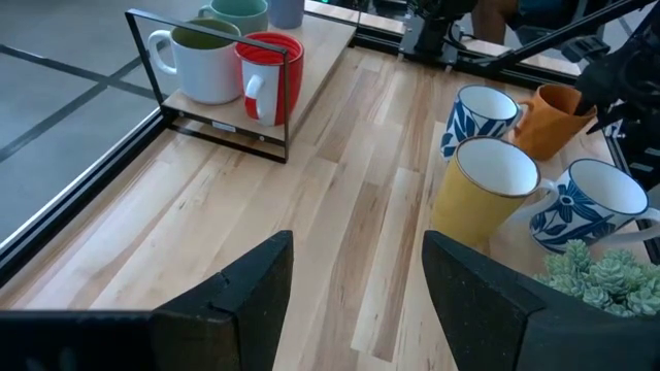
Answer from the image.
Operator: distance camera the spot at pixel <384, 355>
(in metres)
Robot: Approximately 0.339 m.
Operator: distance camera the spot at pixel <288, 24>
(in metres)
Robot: Approximately 0.682 m.
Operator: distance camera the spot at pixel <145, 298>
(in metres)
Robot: Approximately 0.352 m.
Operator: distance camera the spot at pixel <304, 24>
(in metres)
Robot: Approximately 0.711 m.
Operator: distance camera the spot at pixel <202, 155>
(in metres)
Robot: Approximately 0.494 m.
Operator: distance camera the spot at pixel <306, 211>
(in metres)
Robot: Approximately 0.447 m.
